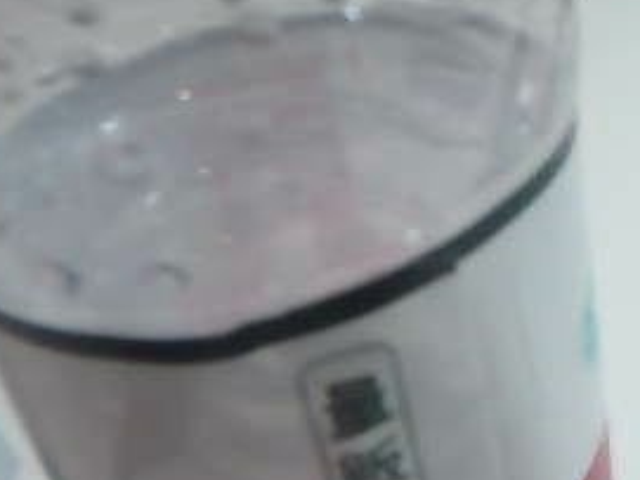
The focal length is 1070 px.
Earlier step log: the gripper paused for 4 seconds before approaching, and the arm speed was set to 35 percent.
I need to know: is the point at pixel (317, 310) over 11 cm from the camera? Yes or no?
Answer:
no
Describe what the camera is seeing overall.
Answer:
The view is a close-up of a pale container with a clear upper part and a dark band running around it. Below the band is a label with dark characters inside an outlined box. Small bright glints and droplet-like marks show on the clear part.
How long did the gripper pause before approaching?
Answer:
The gripper paused for 4 seconds.
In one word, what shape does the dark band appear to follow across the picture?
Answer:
Curve
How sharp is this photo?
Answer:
The photo is blurry, with soft edges and little fine detail.
